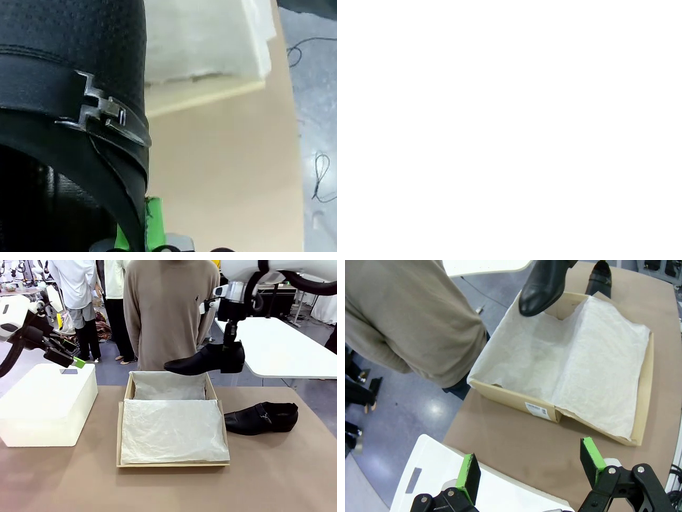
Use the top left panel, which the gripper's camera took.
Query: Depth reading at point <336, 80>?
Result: roughly 1282 millimeters
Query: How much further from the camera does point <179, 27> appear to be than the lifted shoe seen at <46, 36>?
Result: roughly 191 millimeters
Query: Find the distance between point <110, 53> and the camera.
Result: roughly 116 millimeters
